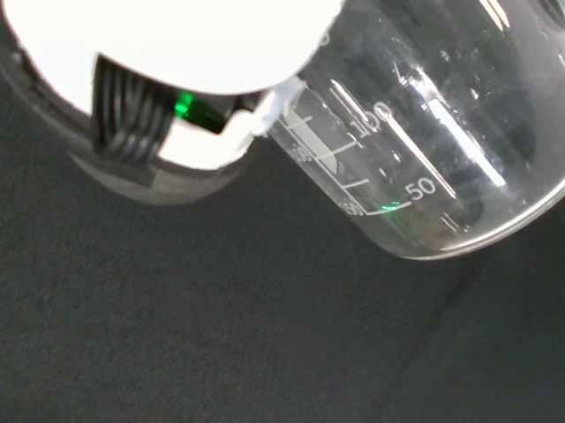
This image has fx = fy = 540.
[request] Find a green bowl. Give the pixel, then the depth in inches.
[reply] I can't find the green bowl in this picture.
